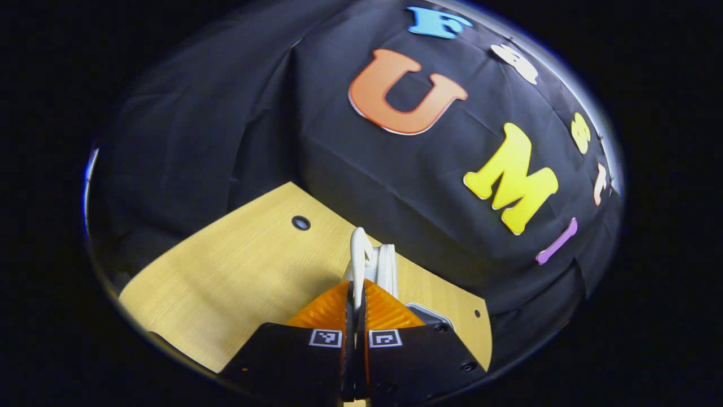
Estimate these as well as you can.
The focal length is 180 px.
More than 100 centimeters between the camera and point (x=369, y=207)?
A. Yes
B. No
B
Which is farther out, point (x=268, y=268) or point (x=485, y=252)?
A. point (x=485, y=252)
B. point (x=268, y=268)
A
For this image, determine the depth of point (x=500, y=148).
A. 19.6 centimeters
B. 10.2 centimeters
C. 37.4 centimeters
C
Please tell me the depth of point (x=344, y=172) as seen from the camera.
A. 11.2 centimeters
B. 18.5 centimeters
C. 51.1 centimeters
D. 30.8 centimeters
C
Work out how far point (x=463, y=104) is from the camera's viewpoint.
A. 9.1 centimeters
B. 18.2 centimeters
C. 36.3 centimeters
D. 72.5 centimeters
C
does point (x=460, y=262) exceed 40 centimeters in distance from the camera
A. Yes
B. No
A
